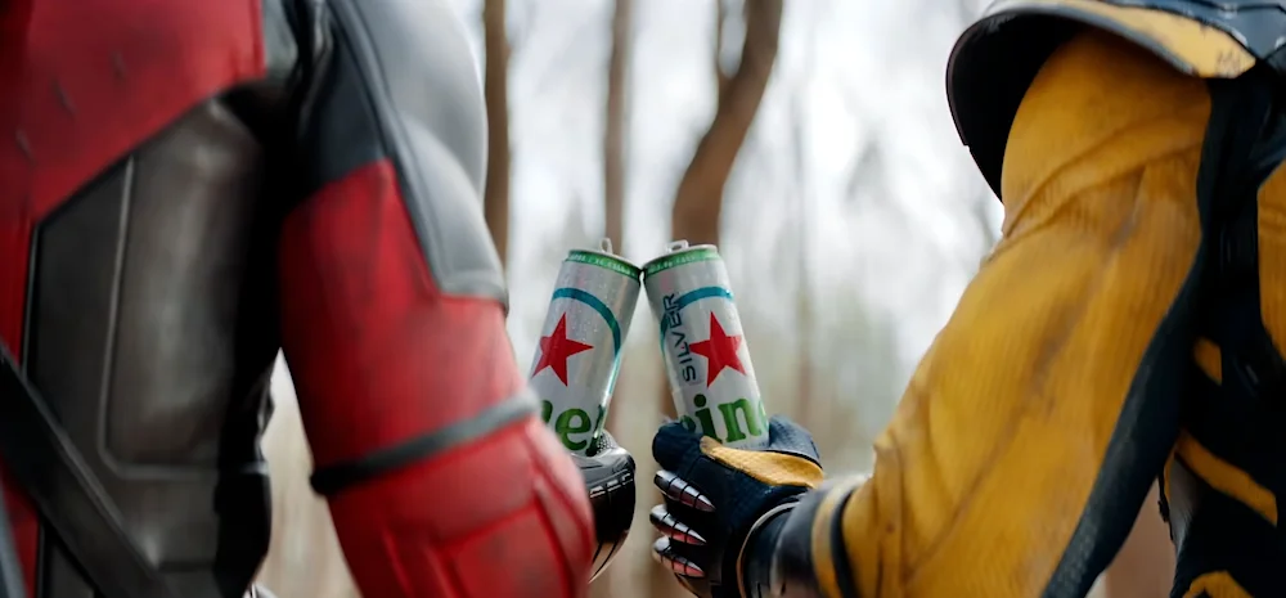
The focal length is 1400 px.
<question>What's the beer can at pixel (x=584, y=342)'s width? I need it in cm. Tell me briefly.</question>
<answer>Best guess: 5.5 cm.</answer>
<question>What distance separates the black glove at pixel (x=608, y=495) from the can top at pixel (x=680, y=256)? I need it in cm. Tell me briefly.</question>
<answer>17.5 cm</answer>
<question>distance from camera to the black glove at pixel (x=608, y=495)? I need it in cm. Tell me briefly.</question>
<answer>Around 89.6 cm.</answer>
